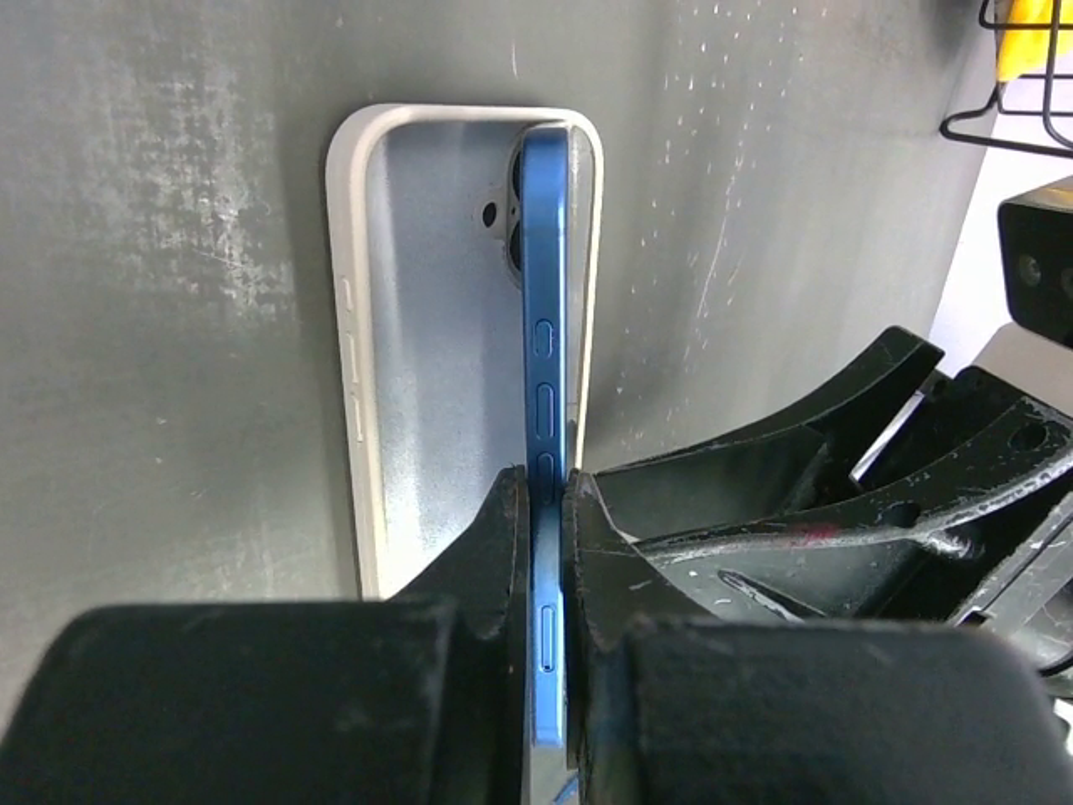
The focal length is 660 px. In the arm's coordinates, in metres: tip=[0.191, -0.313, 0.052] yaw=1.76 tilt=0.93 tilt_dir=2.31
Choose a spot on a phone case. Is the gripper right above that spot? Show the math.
Phone case: pixel (428, 336)
Going straight down, the gripper lands at: (434, 433)
Offset right in the picture ≈ 0.000 m
Offset up in the picture ≈ 0.026 m
Picture right, in the arm's axes = (cos(yaw), sin(yaw)) = (cos(1.76), sin(1.76)) = (-0.188, 0.982)
Picture up, in the arm's axes = (-sin(yaw), cos(yaw)) = (-0.982, -0.188)
Move = offset right · picture right + offset up · picture up = 0.000 · (-0.188, 0.982) + 0.026 · (-0.982, -0.188) = (-0.026, -0.005) m
Target = tip + move = (0.191, -0.313) + (-0.026, -0.005) = (0.165, -0.318) m
Length of the move = √((-0.026)² + (-0.005)²) = 0.026 m
Lined up (within 0.02 m)? 0.026 ≥ 0.02, so no
